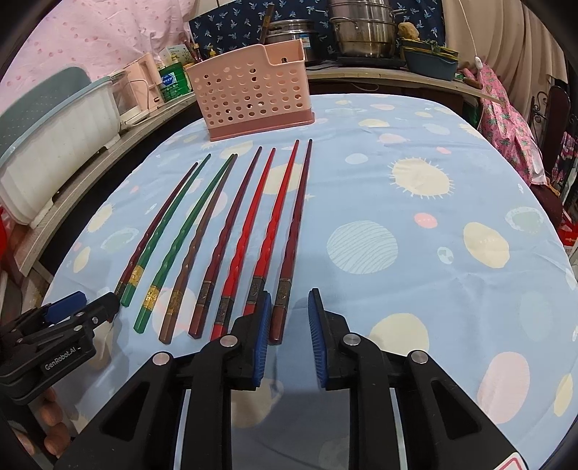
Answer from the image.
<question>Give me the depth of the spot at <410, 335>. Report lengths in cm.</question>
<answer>It's roughly 10.2 cm from the lens.</answer>
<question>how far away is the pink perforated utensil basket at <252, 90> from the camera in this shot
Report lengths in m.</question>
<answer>Around 0.276 m.</answer>
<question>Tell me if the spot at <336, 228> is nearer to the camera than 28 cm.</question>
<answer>Yes</answer>
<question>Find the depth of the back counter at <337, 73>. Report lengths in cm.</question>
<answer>Estimated at 54.7 cm.</answer>
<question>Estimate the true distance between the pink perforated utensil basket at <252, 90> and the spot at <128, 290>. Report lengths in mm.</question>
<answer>roughly 308 mm</answer>
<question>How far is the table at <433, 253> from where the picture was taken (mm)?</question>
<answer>I'd say 131 mm.</answer>
